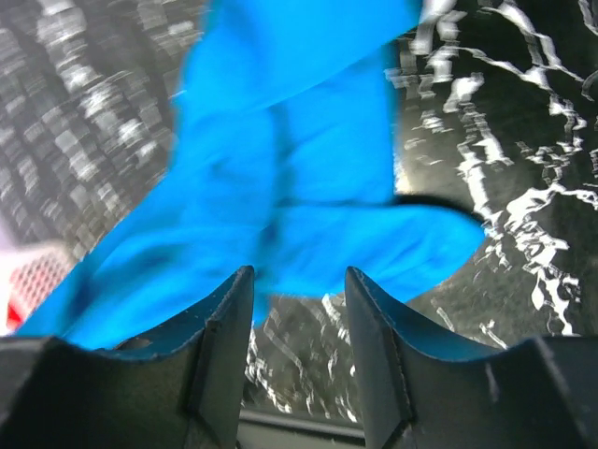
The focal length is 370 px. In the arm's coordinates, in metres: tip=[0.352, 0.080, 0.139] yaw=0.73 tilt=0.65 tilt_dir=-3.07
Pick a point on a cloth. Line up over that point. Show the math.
Cloth: at (277, 184)
Going straight down, the gripper lands at: (399, 177)
Gap right in the picture ≈ -0.088 m
Gap up in the picture ≈ -0.015 m
Picture right, in the arm's axes = (cos(yaw), sin(yaw)) = (cos(0.73), sin(0.73)) = (0.745, 0.667)
Picture up, in the arm's axes = (-sin(yaw), cos(yaw)) = (-0.667, 0.745)
Move = gap right × picture right + gap up × picture up = -0.088 × (0.745, 0.667) + (-0.015) × (-0.667, 0.745) = (-0.056, -0.070) m
New position = tip + move = (0.352, 0.080) + (-0.056, -0.070) = (0.296, 0.010) m
Length of the move = √((-0.056)² + (-0.070)²) = 0.090 m
Lined up before moving (within 0.02 m)? 0.090 ≥ 0.02, so no
